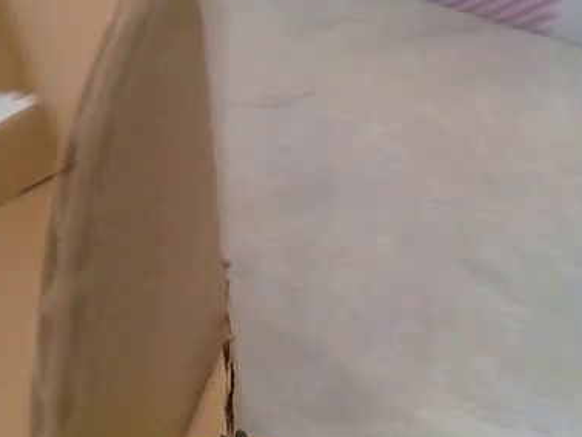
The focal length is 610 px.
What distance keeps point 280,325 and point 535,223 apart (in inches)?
5.95

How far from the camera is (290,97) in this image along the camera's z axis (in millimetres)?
421

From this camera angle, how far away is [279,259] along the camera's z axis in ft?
1.153

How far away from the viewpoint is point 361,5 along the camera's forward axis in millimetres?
464

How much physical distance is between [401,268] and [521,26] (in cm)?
20.4

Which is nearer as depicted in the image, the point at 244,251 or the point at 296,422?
the point at 296,422

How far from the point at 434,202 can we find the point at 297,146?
93 mm

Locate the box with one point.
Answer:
[123,308]

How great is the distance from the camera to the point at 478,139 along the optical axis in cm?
38.5

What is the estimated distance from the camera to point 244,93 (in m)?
0.428

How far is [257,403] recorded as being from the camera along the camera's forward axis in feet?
1.003

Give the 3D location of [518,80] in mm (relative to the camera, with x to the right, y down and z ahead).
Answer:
(143, -88, 408)

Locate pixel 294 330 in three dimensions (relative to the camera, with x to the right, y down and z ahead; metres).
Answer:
(0.002, 0.060, 0.327)

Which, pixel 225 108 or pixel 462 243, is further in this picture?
pixel 225 108

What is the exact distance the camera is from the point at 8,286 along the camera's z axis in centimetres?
34.3

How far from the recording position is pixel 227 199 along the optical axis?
1.242ft

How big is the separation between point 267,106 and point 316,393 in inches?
7.92

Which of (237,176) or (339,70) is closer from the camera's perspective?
(237,176)
